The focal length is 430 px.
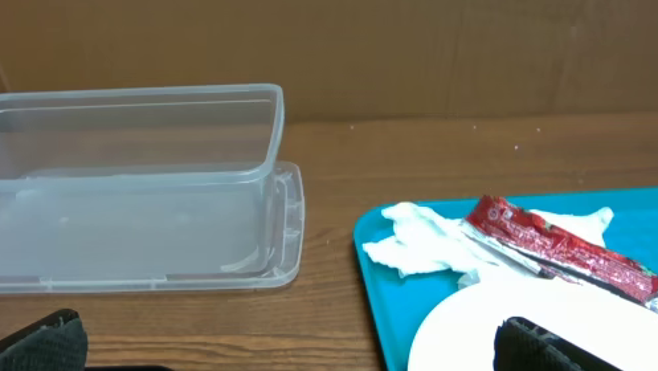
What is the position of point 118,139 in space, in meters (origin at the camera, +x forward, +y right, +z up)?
(0.448, -0.228, 0.049)

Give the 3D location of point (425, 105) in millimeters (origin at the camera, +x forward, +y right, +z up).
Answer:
(619, 135, 113)

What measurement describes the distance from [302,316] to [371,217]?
11.4 centimetres

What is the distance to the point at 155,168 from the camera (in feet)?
1.54

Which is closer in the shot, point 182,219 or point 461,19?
point 182,219

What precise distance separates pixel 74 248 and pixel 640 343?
1.289ft

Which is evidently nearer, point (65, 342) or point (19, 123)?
point (65, 342)

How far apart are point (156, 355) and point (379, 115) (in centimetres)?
44.8

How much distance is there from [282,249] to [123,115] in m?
0.22

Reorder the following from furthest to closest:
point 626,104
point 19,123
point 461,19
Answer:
point 626,104, point 461,19, point 19,123

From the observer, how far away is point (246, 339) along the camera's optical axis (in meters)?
0.29

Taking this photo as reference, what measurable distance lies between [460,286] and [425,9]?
0.37 m

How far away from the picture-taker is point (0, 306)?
313 millimetres

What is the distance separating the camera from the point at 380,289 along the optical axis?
328mm

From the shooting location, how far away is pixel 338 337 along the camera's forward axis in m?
0.30

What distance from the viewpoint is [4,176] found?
43.1 centimetres

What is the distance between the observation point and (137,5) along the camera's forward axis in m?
0.55

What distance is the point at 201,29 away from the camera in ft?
1.84

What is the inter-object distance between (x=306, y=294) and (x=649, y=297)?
0.23 m

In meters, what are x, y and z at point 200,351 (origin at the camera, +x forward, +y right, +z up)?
(0.283, -0.087, -0.112)

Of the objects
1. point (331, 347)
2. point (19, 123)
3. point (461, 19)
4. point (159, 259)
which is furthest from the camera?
point (461, 19)

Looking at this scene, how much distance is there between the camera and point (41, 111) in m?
0.43

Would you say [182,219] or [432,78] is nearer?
[182,219]
